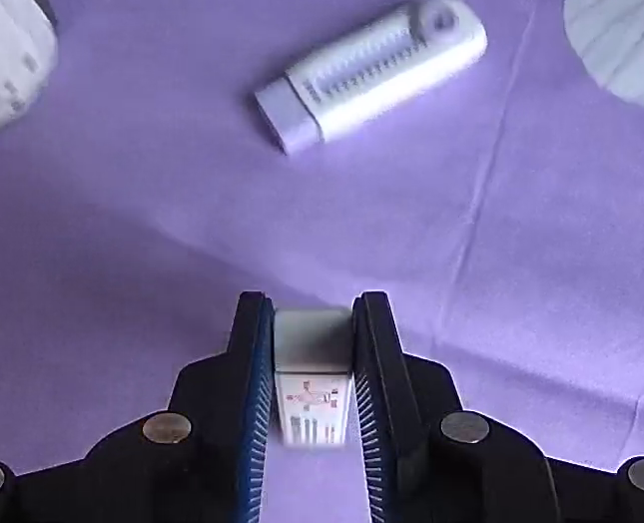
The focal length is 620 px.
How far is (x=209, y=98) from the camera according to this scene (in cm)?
19.5

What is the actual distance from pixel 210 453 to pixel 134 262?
112mm

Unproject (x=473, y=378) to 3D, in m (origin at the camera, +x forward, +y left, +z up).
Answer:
(0.171, -0.043, -0.034)

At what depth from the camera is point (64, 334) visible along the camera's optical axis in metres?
0.176

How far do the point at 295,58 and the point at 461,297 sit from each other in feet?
0.313

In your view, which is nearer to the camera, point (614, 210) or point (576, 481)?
point (576, 481)

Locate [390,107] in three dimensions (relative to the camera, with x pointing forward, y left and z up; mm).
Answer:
(193, -22, 49)

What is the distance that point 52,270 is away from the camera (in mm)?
181

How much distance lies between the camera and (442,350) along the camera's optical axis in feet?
0.569

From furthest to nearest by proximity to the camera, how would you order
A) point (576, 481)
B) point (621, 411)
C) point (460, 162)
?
1. point (460, 162)
2. point (621, 411)
3. point (576, 481)

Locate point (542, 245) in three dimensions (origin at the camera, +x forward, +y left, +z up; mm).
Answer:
(180, -67, 3)

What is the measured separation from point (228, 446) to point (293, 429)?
0.239ft

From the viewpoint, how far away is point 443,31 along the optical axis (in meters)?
0.181

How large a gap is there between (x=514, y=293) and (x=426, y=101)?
0.068 metres

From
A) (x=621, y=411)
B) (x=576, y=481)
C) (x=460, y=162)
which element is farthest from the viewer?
(x=460, y=162)

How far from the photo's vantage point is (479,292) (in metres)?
0.177

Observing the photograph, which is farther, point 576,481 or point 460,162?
point 460,162

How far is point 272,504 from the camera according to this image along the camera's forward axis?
164 millimetres

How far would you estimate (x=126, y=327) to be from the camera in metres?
0.176

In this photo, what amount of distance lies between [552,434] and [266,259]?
0.325 ft

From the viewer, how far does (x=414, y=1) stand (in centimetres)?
20.4
